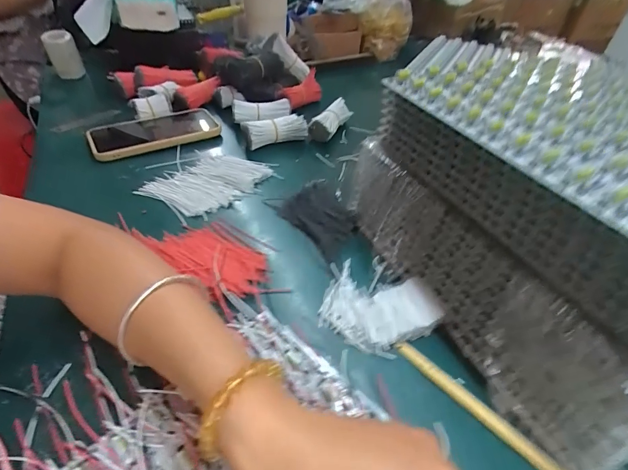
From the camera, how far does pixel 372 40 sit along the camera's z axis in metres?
0.764

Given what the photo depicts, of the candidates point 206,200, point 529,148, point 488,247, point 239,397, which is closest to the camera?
point 239,397

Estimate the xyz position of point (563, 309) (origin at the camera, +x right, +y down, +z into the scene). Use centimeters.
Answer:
(15.4, 4.6, 21.6)

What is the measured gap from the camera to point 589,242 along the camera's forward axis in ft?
0.679

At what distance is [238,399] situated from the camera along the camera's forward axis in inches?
6.39

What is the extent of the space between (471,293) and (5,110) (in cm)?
142.6

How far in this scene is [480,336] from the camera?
27.8 centimetres

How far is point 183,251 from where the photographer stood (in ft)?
1.083

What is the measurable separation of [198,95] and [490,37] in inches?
29.73

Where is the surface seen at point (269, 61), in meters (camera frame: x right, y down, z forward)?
(-0.076, -0.299, 0.603)

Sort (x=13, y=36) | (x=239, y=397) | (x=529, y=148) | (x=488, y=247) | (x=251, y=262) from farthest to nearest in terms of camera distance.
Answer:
(x=13, y=36) → (x=251, y=262) → (x=488, y=247) → (x=529, y=148) → (x=239, y=397)

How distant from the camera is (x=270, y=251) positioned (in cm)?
34.9

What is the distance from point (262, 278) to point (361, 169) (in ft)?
0.516

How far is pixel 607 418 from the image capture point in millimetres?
209

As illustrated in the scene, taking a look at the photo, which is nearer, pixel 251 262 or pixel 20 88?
pixel 251 262

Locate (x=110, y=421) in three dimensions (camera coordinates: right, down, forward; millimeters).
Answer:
(-128, 118, 221)

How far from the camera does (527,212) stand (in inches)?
9.36

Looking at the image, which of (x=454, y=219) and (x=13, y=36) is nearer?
(x=454, y=219)

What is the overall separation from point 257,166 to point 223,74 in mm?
243

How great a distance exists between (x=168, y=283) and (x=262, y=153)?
0.300 metres

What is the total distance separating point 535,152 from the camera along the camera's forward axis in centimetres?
23.5

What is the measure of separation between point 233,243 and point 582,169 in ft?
0.937
